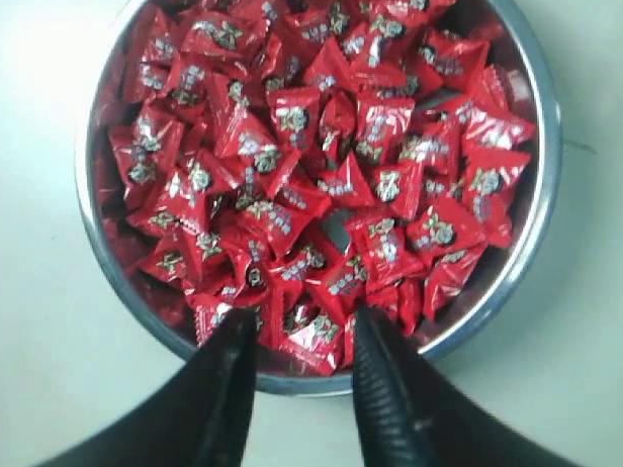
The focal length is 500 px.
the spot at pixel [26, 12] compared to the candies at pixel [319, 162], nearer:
the candies at pixel [319, 162]
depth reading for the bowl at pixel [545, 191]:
207 mm
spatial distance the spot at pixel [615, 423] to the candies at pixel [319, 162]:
189 mm
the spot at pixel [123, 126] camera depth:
269 mm
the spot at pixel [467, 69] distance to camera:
237 mm
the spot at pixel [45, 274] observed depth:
315 mm
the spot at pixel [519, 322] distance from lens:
249 mm
